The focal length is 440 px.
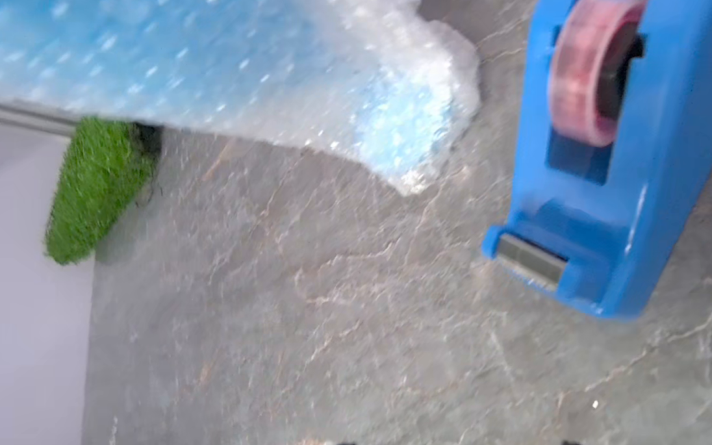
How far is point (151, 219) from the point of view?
1.876 ft

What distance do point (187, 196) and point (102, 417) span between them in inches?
12.74

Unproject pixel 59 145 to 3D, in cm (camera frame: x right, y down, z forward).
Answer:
(-46.5, -11.5, 84.0)

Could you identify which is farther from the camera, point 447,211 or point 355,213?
point 355,213

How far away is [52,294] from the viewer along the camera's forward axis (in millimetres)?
784

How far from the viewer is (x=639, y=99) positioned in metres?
0.106

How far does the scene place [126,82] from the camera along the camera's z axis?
0.146m

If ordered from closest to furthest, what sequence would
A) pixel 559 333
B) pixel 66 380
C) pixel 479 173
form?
pixel 559 333
pixel 479 173
pixel 66 380

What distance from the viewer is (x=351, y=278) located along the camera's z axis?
10.54 inches

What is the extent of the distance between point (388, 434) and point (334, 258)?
102mm

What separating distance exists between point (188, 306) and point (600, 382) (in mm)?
393

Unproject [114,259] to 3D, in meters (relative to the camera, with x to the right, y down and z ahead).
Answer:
(-0.311, 0.047, 0.675)

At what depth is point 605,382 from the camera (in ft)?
0.473

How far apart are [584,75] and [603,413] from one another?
0.112 m

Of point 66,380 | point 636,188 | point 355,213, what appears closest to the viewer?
point 636,188

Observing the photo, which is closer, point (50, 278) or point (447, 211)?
point (447, 211)

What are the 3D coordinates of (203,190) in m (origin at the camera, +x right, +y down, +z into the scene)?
(-0.138, -0.028, 0.461)

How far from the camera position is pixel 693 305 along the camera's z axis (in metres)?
0.124

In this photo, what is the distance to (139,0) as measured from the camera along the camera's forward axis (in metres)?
0.129

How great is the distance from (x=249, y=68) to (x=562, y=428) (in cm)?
16.7

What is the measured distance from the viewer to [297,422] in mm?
295

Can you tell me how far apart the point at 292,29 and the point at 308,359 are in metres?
0.197
